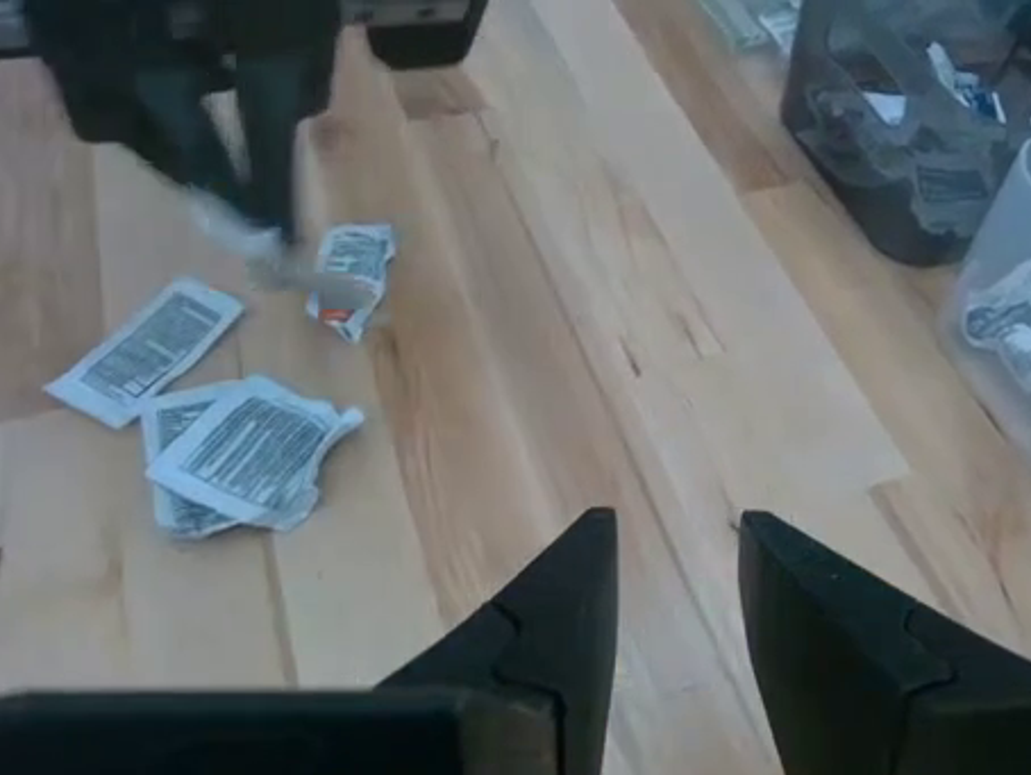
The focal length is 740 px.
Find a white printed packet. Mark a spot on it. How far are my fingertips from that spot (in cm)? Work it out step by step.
Where the fingertips would meet: at (679, 537), depth ≈ 10.9 cm
White printed packet: at (151, 351), depth ≈ 26.3 cm
Forward = object depth - fingertip depth = 26.3 - 10.9 = 15.4 cm
Right of the fingertips ≈ -17.4 cm
Down from the fingertips ≈ -4.0 cm
Total distance = sqrt(forward^2 + right^2 + down^2) = sqrt(15.4^2 + (-17.4)^2 + (-4.0)^2) = 23.6 cm
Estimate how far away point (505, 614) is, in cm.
7.2
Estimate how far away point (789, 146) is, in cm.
36.0
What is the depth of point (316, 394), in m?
0.263
